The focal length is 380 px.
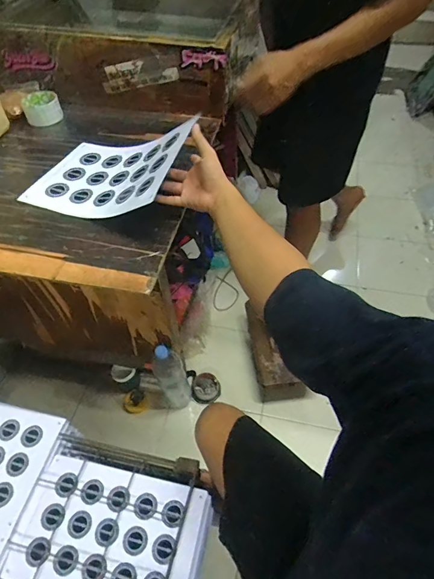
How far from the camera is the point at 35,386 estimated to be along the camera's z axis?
1.280 m

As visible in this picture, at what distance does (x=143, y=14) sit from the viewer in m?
1.469

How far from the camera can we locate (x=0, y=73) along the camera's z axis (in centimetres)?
92.7

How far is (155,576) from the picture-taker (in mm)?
668

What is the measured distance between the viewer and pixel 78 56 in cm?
85.2

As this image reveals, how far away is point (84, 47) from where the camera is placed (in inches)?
32.81

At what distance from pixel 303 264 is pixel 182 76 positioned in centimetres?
60.3

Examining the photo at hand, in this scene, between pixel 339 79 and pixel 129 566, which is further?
pixel 339 79

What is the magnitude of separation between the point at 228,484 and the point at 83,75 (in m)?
0.913

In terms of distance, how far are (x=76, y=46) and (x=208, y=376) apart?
100.1 cm

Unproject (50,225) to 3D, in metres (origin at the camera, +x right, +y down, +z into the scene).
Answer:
(-0.294, -0.113, 0.676)

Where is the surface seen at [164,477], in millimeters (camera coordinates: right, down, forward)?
(-104, 374, 762)

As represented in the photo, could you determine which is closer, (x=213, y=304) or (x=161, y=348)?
(x=161, y=348)

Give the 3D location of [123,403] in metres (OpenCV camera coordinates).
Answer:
(-0.312, 0.379, 1.276)

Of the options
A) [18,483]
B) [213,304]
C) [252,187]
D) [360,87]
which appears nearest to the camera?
[18,483]

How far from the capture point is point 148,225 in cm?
74.7

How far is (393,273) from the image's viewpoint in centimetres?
171.2

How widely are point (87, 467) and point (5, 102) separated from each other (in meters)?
0.842

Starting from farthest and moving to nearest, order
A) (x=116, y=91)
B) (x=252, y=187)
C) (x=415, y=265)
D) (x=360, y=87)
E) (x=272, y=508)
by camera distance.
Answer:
(x=252, y=187)
(x=415, y=265)
(x=360, y=87)
(x=116, y=91)
(x=272, y=508)

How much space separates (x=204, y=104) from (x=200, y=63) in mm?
86

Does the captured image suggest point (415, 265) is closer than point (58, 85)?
No

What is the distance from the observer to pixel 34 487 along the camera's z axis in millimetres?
757

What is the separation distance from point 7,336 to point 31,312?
7.45 inches
